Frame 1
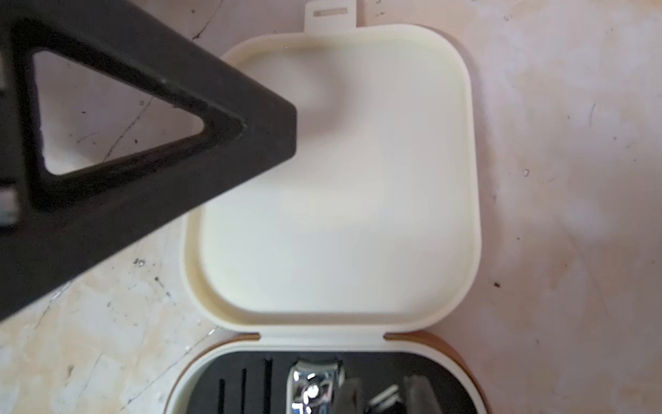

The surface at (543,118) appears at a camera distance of 5.2 inches.
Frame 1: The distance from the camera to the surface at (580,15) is 5.4 inches.
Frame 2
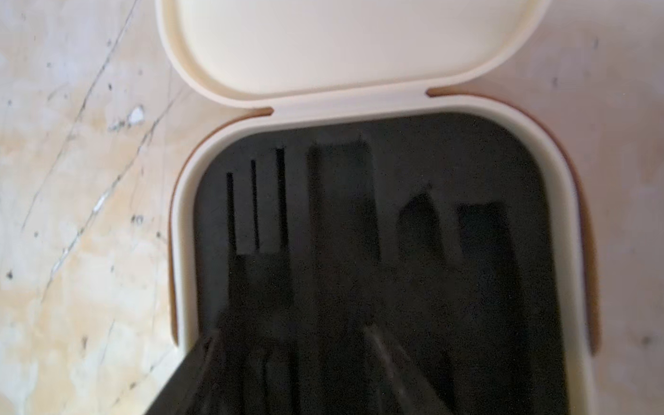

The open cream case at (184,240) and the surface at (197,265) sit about 0.3 inches from each other.
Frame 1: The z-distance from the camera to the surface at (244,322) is 5.5 inches.
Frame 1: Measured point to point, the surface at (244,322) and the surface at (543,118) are 5.3 inches apart.
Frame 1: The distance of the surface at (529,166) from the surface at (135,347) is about 6.7 inches.
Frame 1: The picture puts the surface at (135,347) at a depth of 6.1 inches.
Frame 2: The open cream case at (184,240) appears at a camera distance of 3.7 inches.
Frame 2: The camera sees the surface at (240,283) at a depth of 3.8 inches.
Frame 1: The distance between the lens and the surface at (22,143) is 3.0 inches.
